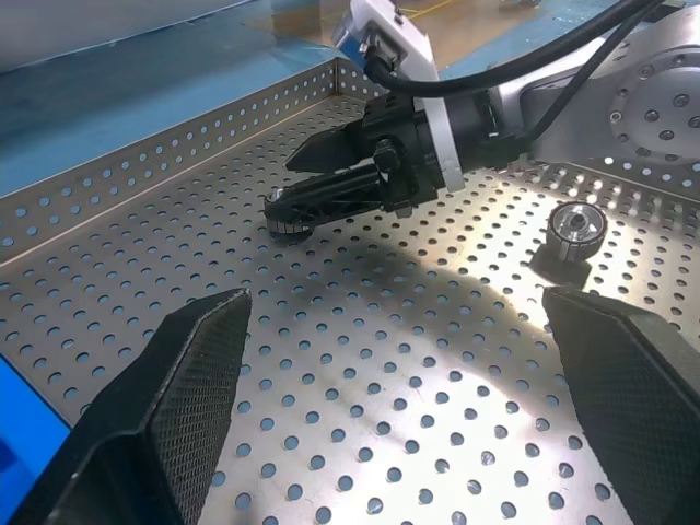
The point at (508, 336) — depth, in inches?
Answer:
about 9.5 inches
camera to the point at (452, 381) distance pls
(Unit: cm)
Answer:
about 22.1 centimetres
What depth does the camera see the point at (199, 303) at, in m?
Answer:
about 0.088 metres
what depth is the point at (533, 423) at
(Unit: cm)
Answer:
about 20.3 centimetres
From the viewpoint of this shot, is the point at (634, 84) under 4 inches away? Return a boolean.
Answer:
false
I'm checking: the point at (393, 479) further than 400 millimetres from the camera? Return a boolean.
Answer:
false
